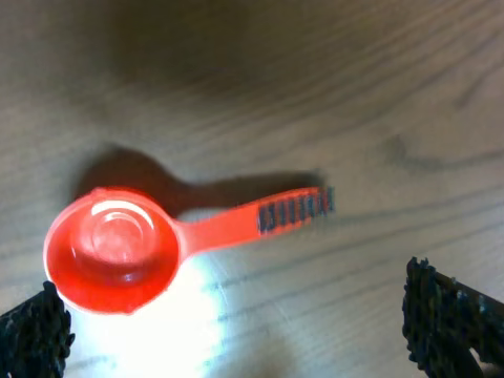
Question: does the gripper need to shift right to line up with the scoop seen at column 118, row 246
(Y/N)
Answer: N.

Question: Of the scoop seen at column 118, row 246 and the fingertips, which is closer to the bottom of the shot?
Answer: The fingertips.

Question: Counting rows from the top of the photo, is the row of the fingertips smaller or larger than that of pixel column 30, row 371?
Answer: Smaller.

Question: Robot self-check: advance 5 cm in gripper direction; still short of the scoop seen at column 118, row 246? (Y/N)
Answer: Y.

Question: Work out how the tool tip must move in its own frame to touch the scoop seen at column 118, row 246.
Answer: Left: 5.8 cm; down: 3.5 cm; forward: 8.4 cm.

